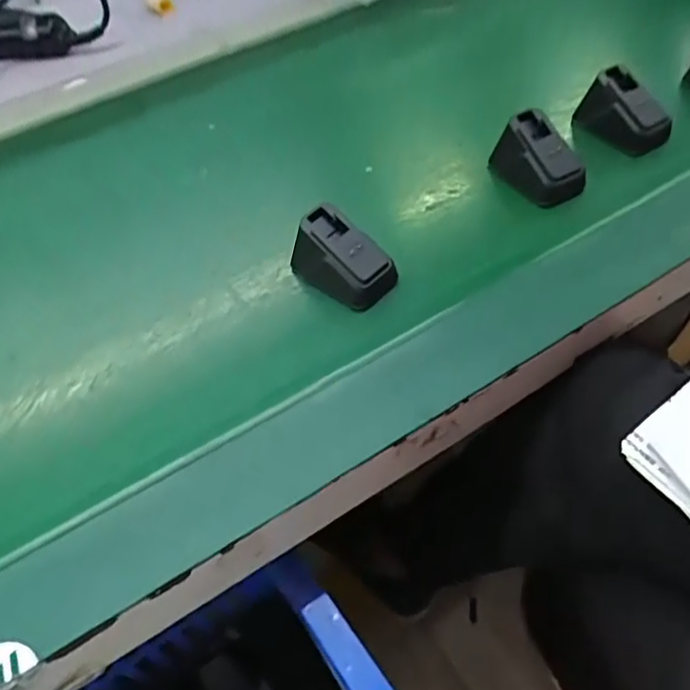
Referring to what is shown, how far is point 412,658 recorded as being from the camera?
82.9 centimetres

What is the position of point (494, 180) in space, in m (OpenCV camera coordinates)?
(0.113, -0.124, 0.453)

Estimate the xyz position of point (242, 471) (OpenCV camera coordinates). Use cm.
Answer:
(-6.6, 8.1, 38.7)

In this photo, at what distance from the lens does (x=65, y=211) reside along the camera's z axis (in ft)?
3.193

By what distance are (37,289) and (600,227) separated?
3.110 feet

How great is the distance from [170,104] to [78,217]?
27.4 cm

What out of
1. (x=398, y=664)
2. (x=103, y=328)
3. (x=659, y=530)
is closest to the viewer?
(x=659, y=530)

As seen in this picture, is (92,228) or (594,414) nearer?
(594,414)

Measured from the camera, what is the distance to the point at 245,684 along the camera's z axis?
46.5 cm

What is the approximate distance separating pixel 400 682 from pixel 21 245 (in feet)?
2.911

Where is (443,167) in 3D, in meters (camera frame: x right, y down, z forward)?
(0.130, -0.234, 0.794)

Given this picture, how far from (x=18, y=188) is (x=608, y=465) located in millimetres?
931

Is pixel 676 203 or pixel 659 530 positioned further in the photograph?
pixel 676 203

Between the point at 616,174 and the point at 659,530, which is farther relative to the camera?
the point at 616,174

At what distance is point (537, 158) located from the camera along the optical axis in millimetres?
433

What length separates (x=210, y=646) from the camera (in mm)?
483

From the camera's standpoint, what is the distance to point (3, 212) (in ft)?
3.068

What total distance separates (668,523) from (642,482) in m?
0.029

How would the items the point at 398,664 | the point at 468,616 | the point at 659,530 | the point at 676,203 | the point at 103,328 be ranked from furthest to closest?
the point at 103,328 > the point at 468,616 > the point at 398,664 > the point at 676,203 > the point at 659,530

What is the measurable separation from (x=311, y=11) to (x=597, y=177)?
1.649ft

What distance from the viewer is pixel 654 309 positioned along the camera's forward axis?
41.1cm

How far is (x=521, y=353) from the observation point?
1.238 feet

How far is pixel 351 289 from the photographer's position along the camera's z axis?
384 mm
